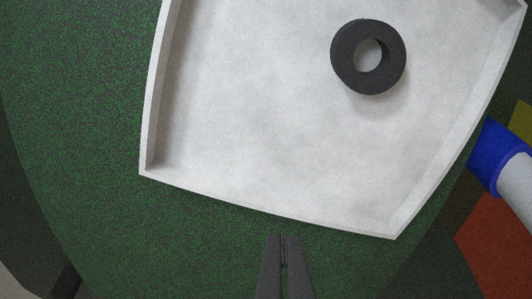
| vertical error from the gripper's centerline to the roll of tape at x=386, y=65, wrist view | 0.080 m up |
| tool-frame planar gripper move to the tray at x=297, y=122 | 0.016 m right; 0.019 m up |
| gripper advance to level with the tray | 0.119 m |
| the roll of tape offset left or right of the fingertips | 0.086 m right |
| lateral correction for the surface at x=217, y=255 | Left |
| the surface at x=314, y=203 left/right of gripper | Right |
